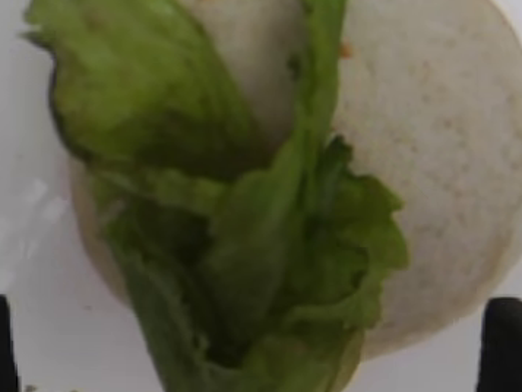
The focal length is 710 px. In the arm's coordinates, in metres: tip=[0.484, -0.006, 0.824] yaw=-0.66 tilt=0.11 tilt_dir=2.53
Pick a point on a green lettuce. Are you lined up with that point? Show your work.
Green lettuce: pixel (217, 223)
Where the gripper would land: (250, 332)
Gap right in the picture ≈ -0.006 m
Gap up in the picture ≈ 0.021 m
Picture right, in the arm's axes = (cos(yaw), sin(yaw)) = (cos(-0.66), sin(-0.66)) = (0.790, -0.613)
Picture up, in the arm's axes = (-sin(yaw), cos(yaw)) = (0.613, 0.790)
Move = gap right × picture right + gap up × picture up = -0.006 × (0.790, -0.613) + 0.021 × (0.613, 0.790) = (0.008, 0.020) m
Goal = tip + move = (0.484, -0.006) + (0.008, 0.020) = (0.492, 0.014) m
Length of the move = √(0.008² + 0.020²) = 0.022 m
Lined up (within 0.02 m)? 0.022 ≥ 0.02, so no
